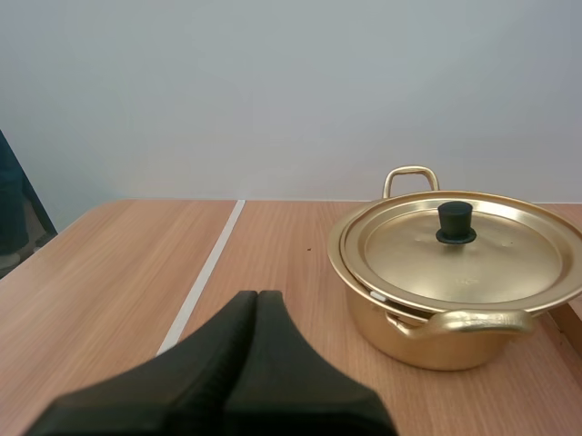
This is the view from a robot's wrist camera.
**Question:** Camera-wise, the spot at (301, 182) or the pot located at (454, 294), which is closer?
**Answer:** the pot located at (454, 294)

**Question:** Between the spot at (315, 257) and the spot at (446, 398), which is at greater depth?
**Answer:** the spot at (315, 257)

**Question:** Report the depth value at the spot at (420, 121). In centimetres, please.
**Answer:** 41.9cm

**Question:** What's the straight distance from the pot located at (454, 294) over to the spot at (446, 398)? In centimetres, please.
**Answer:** 7.6cm

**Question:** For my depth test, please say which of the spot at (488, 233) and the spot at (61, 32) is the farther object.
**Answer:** the spot at (61, 32)

